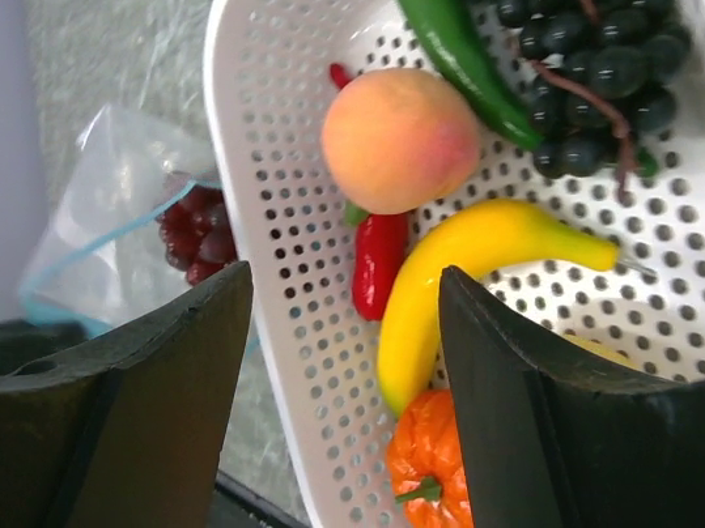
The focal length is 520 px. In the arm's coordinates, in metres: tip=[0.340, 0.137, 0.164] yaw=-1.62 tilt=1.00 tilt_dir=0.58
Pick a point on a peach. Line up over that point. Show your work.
Peach: pixel (400, 135)
Spot straight below the gripper: (529, 226)
Error right in the picture: about -0.038 m
Error up in the picture: about 0.041 m
Picture right, in the arm's axes = (cos(yaw), sin(yaw)) = (cos(-1.62), sin(-1.62)) = (-0.049, -0.999)
Picture up, in the arm's axes = (-sin(yaw), cos(yaw)) = (0.999, -0.049)
Move = error right * picture right + error up * picture up = -0.038 * (-0.049, -0.999) + 0.041 * (0.999, -0.049) = (0.043, 0.036) m
Goal = tip + move = (0.340, 0.137) + (0.043, 0.036) = (0.383, 0.173) m
Length of the move = sqrt(0.043^2 + 0.036^2) = 0.056 m
Lined up before moving (within 0.02 m)? 0.056 >= 0.02, so no
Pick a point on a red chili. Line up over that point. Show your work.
Red chili: pixel (383, 233)
Spot straight below the gripper: (529, 226)
Error right in the picture: about -0.085 m
Error up in the picture: about -0.013 m
Picture right, in the arm's axes = (cos(yaw), sin(yaw)) = (cos(-1.62), sin(-1.62)) = (-0.049, -0.999)
Picture up, in the arm's axes = (-sin(yaw), cos(yaw)) = (0.999, -0.049)
Move = error right * picture right + error up * picture up = -0.085 * (-0.049, -0.999) + (-0.013) * (0.999, -0.049) = (-0.009, 0.086) m
Goal = tip + move = (0.340, 0.137) + (-0.009, 0.086) = (0.331, 0.223) m
Length of the move = sqrt((-0.009)^2 + 0.086^2) = 0.086 m
Lined up before moving (within 0.02 m)? 0.086 >= 0.02, so no
